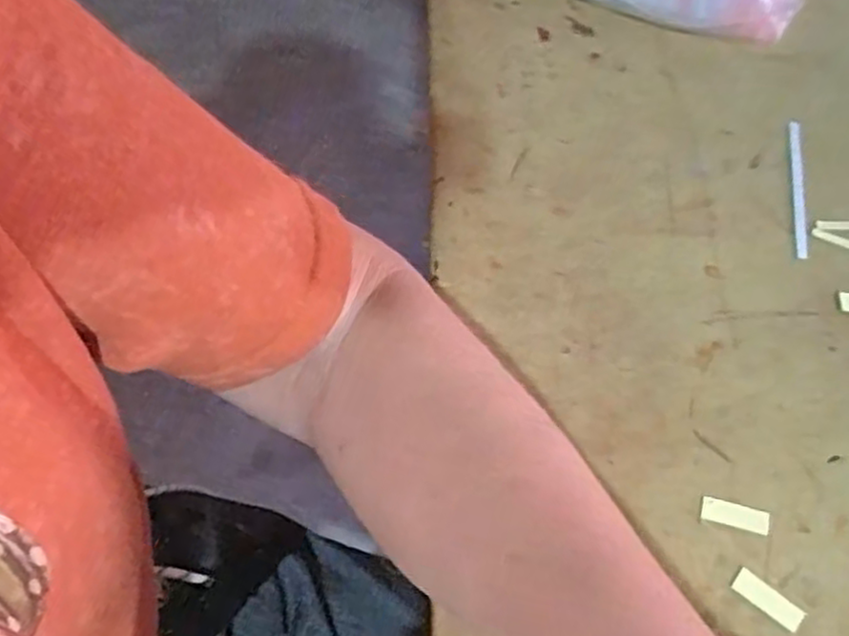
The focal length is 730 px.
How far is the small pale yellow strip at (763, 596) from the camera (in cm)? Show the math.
Edges: (735, 576), (801, 625)
Actual size ≈ 3.3 cm
Size in pixels = √((801 - 735)² + (625 - 576)²) = 82 px
Depth = focal length × actual size / size in pixels = 730 × 3.3 / 82 = 29.4 cm
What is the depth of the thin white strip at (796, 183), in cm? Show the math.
Edges: (792, 121), (802, 260)
Actual size ≈ 7.4 cm
Size in pixels = √((802 - 792)² + (260 - 121)²) = 139 px
Depth = focal length × actual size / size in pixels = 730 × 7.4 / 139 = 38.9 cm
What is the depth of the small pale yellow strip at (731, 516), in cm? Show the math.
Edges: (700, 507), (770, 525)
Actual size ≈ 3.0 cm
Size in pixels = √((770 - 700)² + (525 - 507)²) = 72 px
Depth = focal length × actual size / size in pixels = 730 × 3.0 / 72 = 30.4 cm
